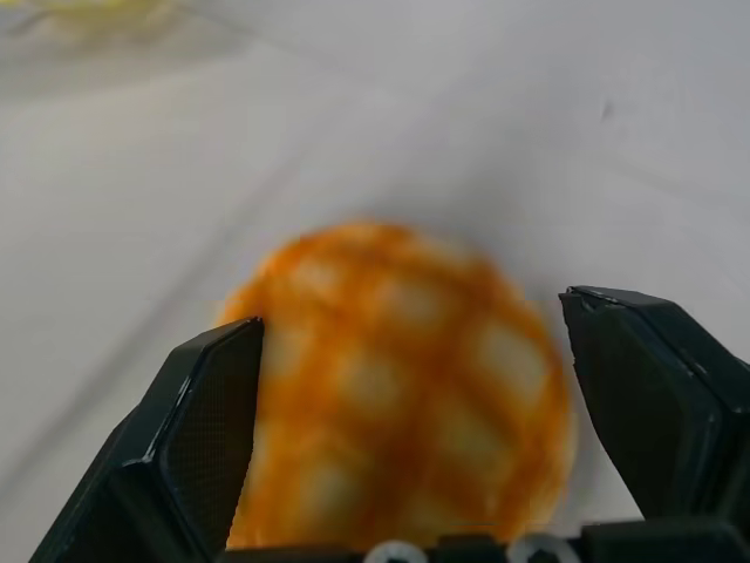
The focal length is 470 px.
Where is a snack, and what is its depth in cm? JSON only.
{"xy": [399, 374], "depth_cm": 8.4}
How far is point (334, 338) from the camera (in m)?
0.089
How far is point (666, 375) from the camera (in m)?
0.065
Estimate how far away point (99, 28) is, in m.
0.177
